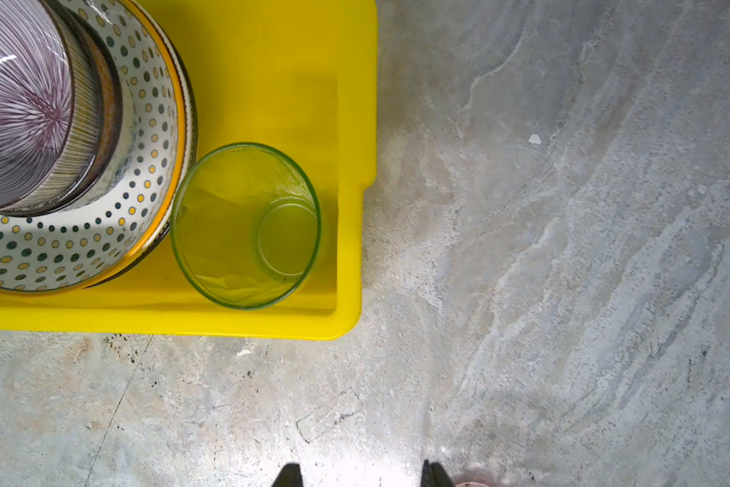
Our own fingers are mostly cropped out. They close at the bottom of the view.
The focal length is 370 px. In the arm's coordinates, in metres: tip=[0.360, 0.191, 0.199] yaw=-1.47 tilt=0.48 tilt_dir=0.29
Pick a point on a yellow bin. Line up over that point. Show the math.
Yellow bin: at (271, 22)
Spot straight below the gripper: (379, 344)
Error right in the image ~ -0.083 m
Error up in the image ~ 0.234 m
Image right, in the arm's axes = (cos(yaw), sin(yaw)) = (cos(-1.47), sin(-1.47)) = (0.101, -0.995)
Image up, in the arm's axes = (-sin(yaw), cos(yaw)) = (0.995, 0.101)
Move = error right * image right + error up * image up = -0.083 * (0.101, -0.995) + 0.234 * (0.995, 0.101) = (0.224, 0.106) m
New position = tip + move = (0.360, 0.191) + (0.224, 0.106) = (0.584, 0.297) m
Length of the move = sqrt(0.224**2 + 0.106**2) = 0.248 m
Lined up before moving (within 0.02 m)? 0.248 >= 0.02, so no
